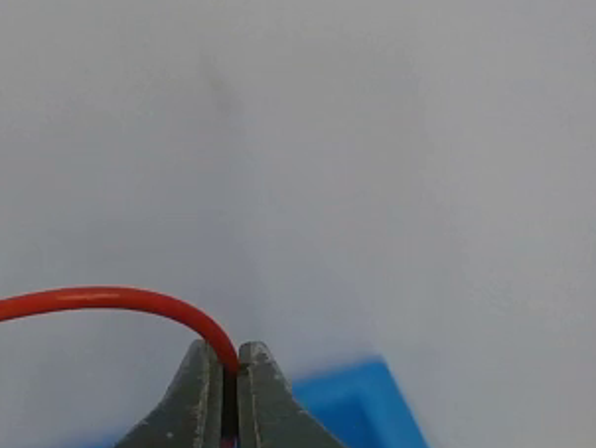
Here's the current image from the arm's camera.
Operator: Camera-to-point at (464, 97) range? Tell me briefly.
Robot: About 7.6 inches from the camera.
Operator: Camera-to-point at (324, 156) range? Tell me briefly.
Robot: About 7.5 inches from the camera.
Operator: Camera-to-point at (541, 30) range? Tell me briefly.
Robot: About 7.4 inches from the camera.
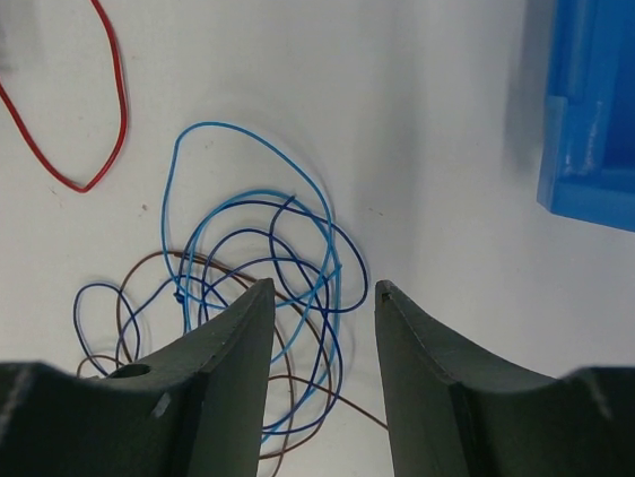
Operator: Camera-to-point at (292, 190) range? Tell me briefly.
Robot: About 9.6 inches from the camera.
Operator: Camera-to-point at (359, 96) range? Tell me briefly.
Robot: About 8.8 inches from the camera.
Operator: Camera-to-point at (354, 288) range? Tell me briefly.
Robot: About 9.7 inches from the camera.
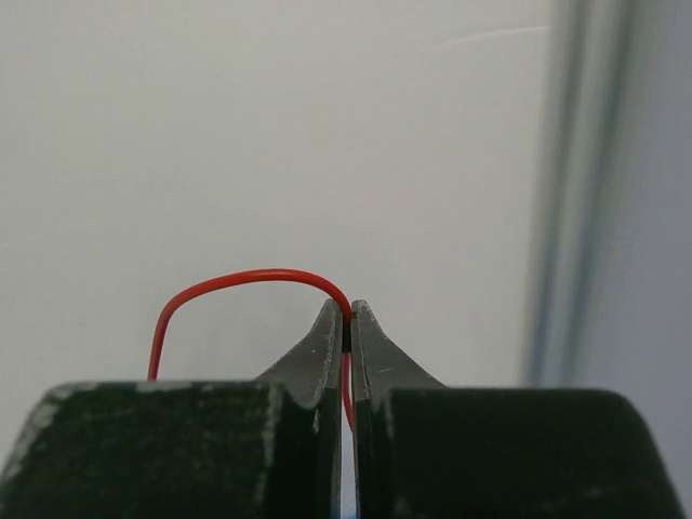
Operator: Camera-to-point at (394, 168) range? Tell me briefly.
Robot: About 9.0 inches from the camera.
Operator: Camera-to-point at (150, 197) range? Tell me briefly.
Robot: About 7.7 inches from the camera.
Operator: Camera-to-point at (504, 21) range? Tell me briefly.
Robot: About 8.2 inches from the camera.
